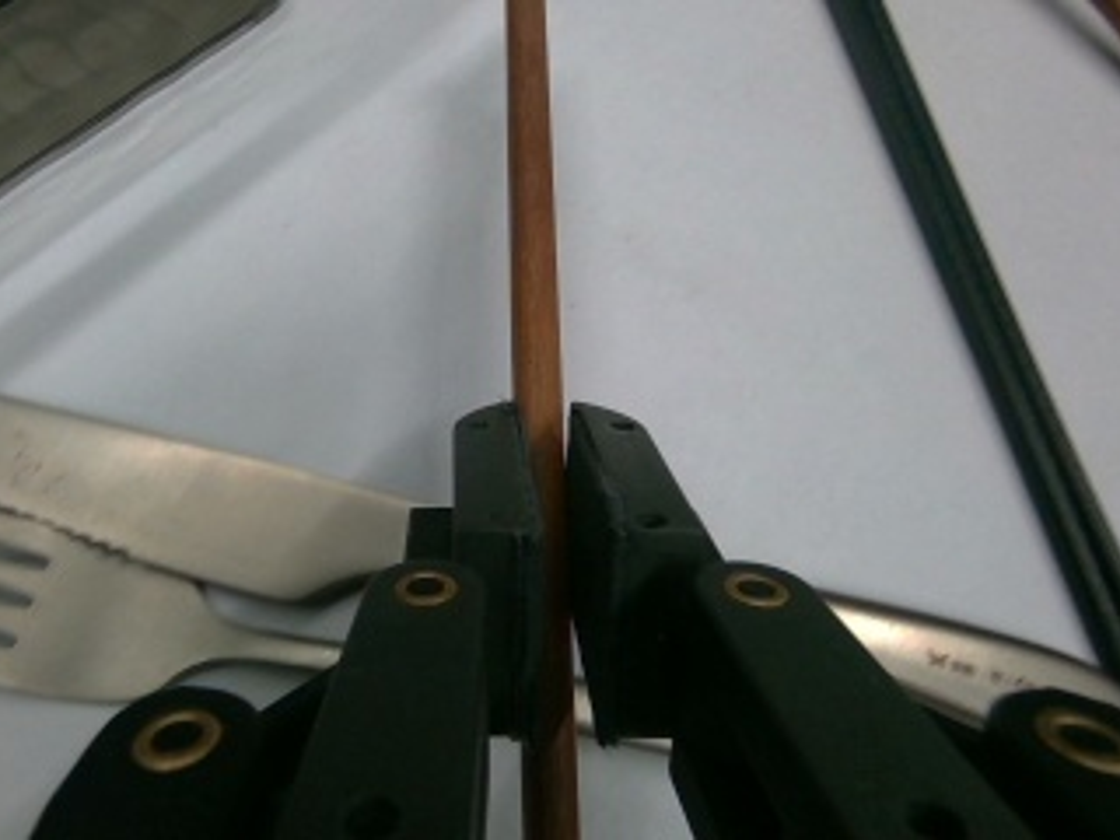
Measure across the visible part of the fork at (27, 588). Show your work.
Actual span ≈ 2.3 cm
Edges: (3, 684), (43, 528)
Apparent span = √((43 - 3)² + (684 - 528)²) = 161 px
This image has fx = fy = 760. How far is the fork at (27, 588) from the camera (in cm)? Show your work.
Depth = focal length × actual span / apparent span = 760 × 2.3 / 161 = 10.9 cm
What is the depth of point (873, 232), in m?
0.169
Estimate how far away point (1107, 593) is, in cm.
13.8
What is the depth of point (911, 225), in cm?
17.1
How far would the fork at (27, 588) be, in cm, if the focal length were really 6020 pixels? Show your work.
Depth = focal length × actual span / apparent span = 6020 × 2.3 / 161 = 86.0 cm
